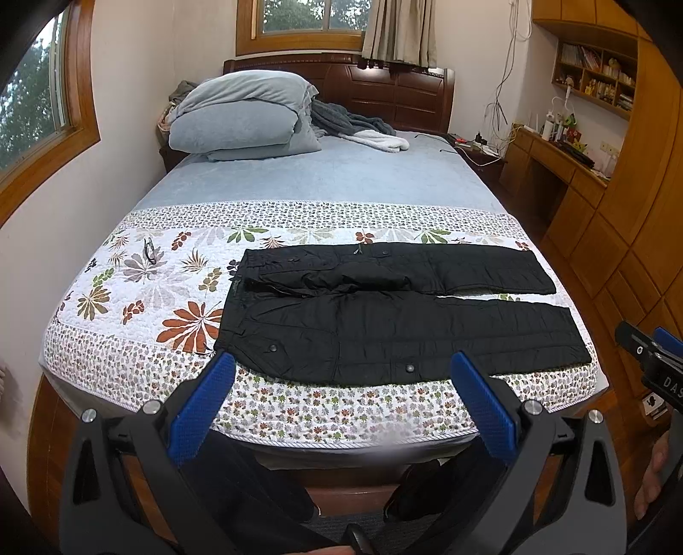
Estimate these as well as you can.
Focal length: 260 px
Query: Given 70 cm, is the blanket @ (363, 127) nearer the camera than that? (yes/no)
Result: no
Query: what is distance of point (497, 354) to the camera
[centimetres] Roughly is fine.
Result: 50 cm
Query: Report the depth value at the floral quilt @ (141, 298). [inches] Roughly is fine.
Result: 21 in
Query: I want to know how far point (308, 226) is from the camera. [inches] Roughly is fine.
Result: 33 in
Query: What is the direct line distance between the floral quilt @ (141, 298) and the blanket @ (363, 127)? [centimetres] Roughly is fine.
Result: 150 cm
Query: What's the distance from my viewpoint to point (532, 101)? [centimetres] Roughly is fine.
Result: 157 cm
